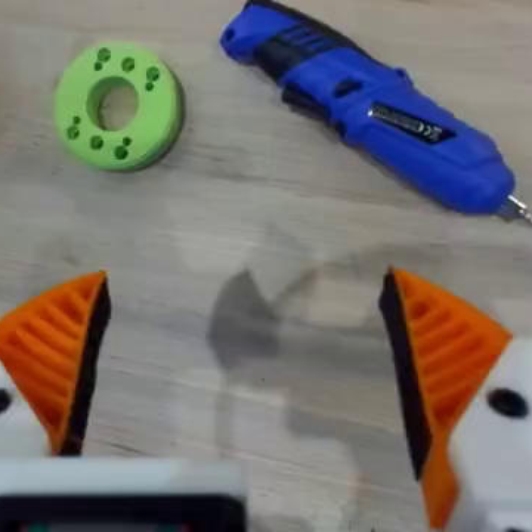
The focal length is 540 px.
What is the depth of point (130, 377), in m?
0.39
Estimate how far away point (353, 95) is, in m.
0.33
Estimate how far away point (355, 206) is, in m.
0.36
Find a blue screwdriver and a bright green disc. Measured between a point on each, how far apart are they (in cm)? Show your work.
Blue screwdriver: at (358, 93), depth ≈ 32.4 cm
Bright green disc: at (116, 64), depth ≈ 37.1 cm
Difference in the image plane ≈ 15.9 cm
Depth difference = 37.1 - 32.4 = 4.7 cm
Distance = sqrt(difference in the image plane^2 + depth difference^2) = sqrt(15.9^2 + 4.7^2) = 16.6 cm
